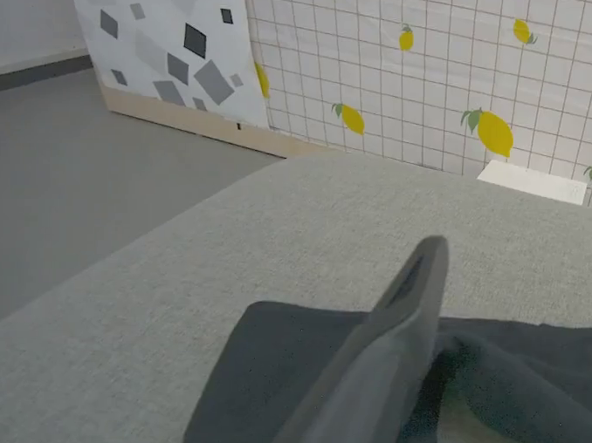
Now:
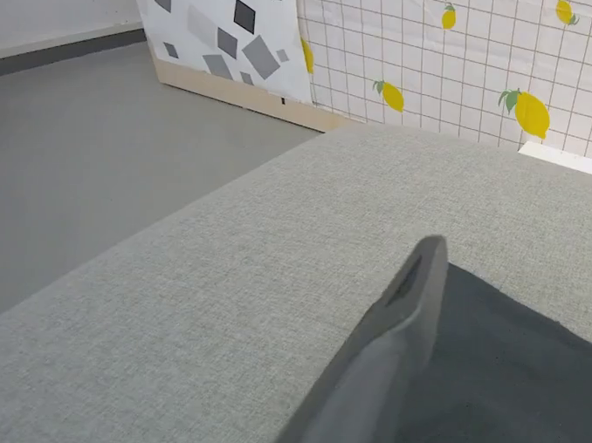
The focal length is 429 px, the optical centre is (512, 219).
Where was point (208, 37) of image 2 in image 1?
[157, 62]
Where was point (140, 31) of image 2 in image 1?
[86, 58]
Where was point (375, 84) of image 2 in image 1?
[334, 107]
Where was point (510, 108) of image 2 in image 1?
[473, 128]
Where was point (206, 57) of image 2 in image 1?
[156, 84]
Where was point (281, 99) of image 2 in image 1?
[237, 125]
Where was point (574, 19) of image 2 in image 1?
[533, 38]
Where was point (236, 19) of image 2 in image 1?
[186, 44]
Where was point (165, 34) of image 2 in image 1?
[112, 61]
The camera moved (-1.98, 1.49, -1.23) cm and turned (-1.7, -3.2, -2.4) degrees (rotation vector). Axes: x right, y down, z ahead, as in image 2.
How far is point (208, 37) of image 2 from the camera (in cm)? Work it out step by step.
Match in image 1: (157, 62)
Lens distortion: too large to triangulate
Depth by eye ≈ 107.9 cm
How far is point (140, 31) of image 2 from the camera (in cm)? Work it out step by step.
Match in image 1: (86, 58)
Lens distortion: too large to triangulate
Depth by eye ≈ 145.9 cm
